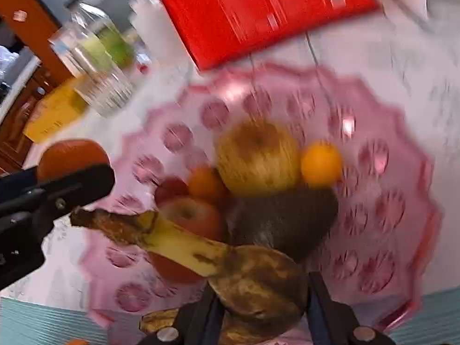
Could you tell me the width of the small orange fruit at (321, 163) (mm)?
Approx. 31 millimeters.

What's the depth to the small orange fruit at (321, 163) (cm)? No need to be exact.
Approx. 20 centimeters.

